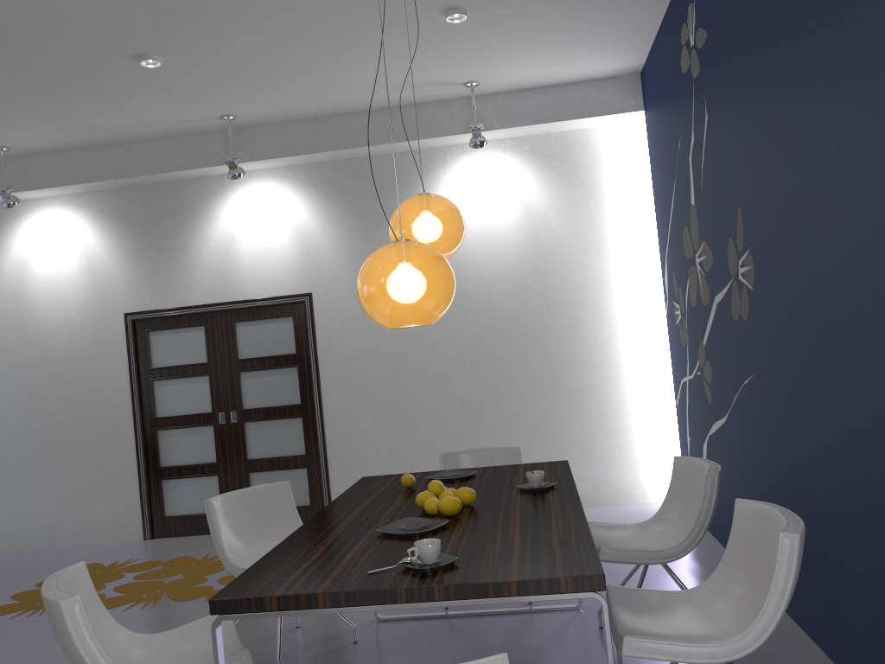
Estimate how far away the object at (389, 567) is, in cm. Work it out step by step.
Edges: (367, 574), (414, 558)
Physical size ≈ 14.9 cm
Apparent size = sqrt((414 - 367)^2 + (574 - 558)^2) = 50 px
Focal length ≈ 770 px
Depth = focal length * physical size / apparent size = 770 * 14.9 / 50 = 229.5 cm
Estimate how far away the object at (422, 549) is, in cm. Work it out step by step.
Edges: (407, 551), (439, 551)
Physical size ≈ 9.8 cm
Apparent size = 439 - 407 = 32 px
Depth = focal length * physical size / apparent size = 770 * 9.8 / 32 = 235.8 cm
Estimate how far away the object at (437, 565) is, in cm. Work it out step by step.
Edges: (405, 569), (457, 556)
Physical size ≈ 16.2 cm
Apparent size = sqrt((457 - 405)^2 + (569 - 556)^2) = 54 px
Depth = focal length * physical size / apparent size = 770 * 16.2 / 54 = 231.0 cm
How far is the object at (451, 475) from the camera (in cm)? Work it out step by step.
Edges: (425, 476), (476, 473)
Physical size ≈ 26.0 cm
Apparent size = sqrt((476 - 425)^2 + (476 - 473)^2) = 51 px
Depth = focal length * physical size / apparent size = 770 * 26.0 / 51 = 392.5 cm
